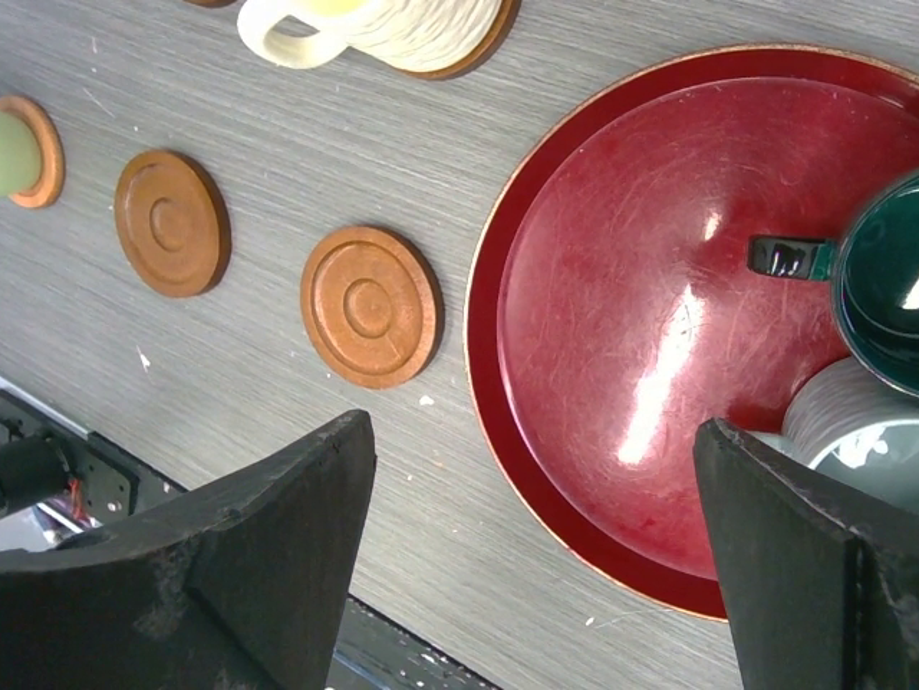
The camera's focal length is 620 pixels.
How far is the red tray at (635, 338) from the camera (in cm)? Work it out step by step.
Real span ≈ 29.2 cm
Opposite edges: (541, 520), (832, 50)
Apparent span = √((832 - 541)² + (520 - 50)²) = 553 px
Distance = focal length · real span / apparent span = 620 · 29.2 / 553 = 32.7 cm
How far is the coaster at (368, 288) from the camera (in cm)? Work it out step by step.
Real span ≈ 10.8 cm
Opposite edges: (371, 227), (371, 387)
Apparent span = 387 - 227 = 160 px
Distance = focal length · real span / apparent span = 620 · 10.8 / 160 = 41.9 cm
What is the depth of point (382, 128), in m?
0.388
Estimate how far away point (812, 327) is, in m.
0.321
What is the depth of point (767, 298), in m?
0.326
